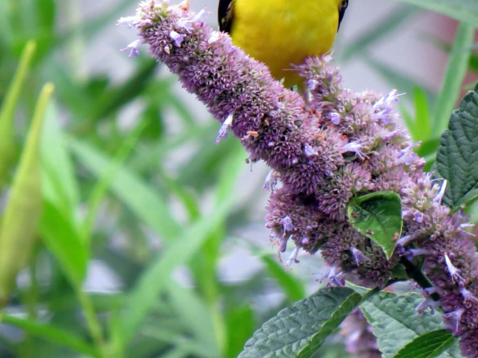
**I need the length of the green seed pod at (21, 208). Use m. Format: JSON**
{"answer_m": 0.090}

**How wide is the green seed pod at (21, 208) from the gripper's point of view, in m? Format: JSON**
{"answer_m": 0.013}

**What's the range from the camera to the green seed pod at (21, 208), in m? Format: JSON**
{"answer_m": 0.403}

